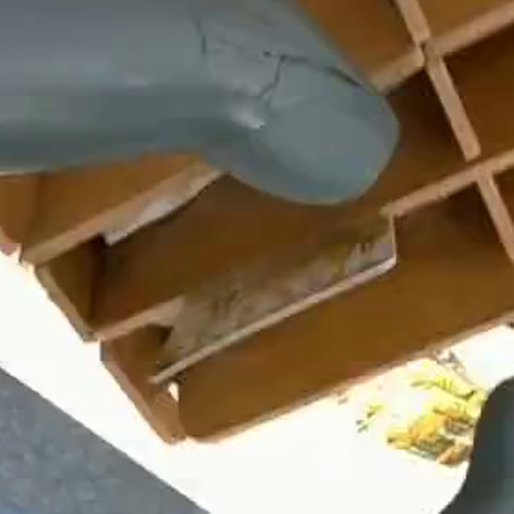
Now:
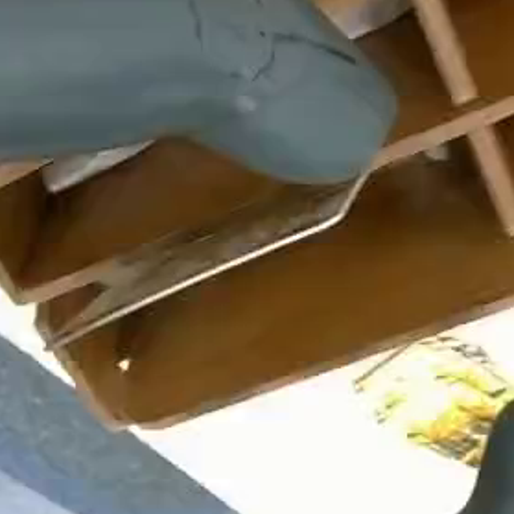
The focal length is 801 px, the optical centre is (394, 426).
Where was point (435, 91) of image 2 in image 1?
[449, 149]
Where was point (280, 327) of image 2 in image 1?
[316, 350]
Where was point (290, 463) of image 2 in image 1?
[278, 476]
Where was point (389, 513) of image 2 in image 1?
out of view
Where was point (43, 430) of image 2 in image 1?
out of view
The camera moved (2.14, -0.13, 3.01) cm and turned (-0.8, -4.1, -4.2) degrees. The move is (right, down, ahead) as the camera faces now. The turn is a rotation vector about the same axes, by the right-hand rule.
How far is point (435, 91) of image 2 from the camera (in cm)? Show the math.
In image 1: (449, 149)
Lens distortion: small
Corrected for the turn = (449, 149) rotated by (0.8, 4.1, 4.2) degrees = (528, 141)
Disparity in x = 528 − 435 = 93 px
Pixels from centre = 528 − 394 = 134 px
Depth = (focal length × move right − pixels from centre × move ahead) ÷ disparity = (801 × 2.14 − 134 × 3.01) ÷ 93 = (1714.14 − 403.34) ÷ 93 = 1310.8 ÷ 93 = 14.1 cm
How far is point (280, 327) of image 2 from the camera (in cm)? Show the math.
In image 1: (316, 350)
Lens distortion: small
Corrected for the turn = (316, 350) rotated by (0.8, 4.1, 4.2) degrees = (380, 336)
Disparity in x = 380 − 280 = 100 px
Pixels from centre = 380 − 394 = -14 px
Depth = (focal length × move right − pixels from centre × move ahead) ÷ disparity = (801 × 2.14 − (-14) × 3.01) ÷ 100 = (1714.14 − (-42.14)) ÷ 100 = 1756.28 ÷ 100 = 17.6 cm
